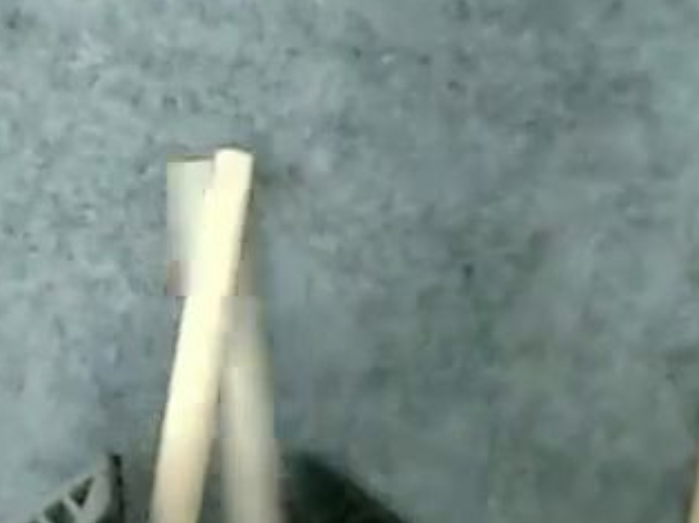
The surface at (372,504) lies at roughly 0.115 meters from the camera.
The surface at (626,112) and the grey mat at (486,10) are 0.023 meters apart.
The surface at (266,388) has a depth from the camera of 0.126 meters.
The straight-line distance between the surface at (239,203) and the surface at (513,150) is 0.037 meters.
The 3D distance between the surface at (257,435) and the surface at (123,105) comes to 0.045 meters.
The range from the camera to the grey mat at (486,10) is 0.140 meters.
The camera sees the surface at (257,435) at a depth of 0.125 meters.
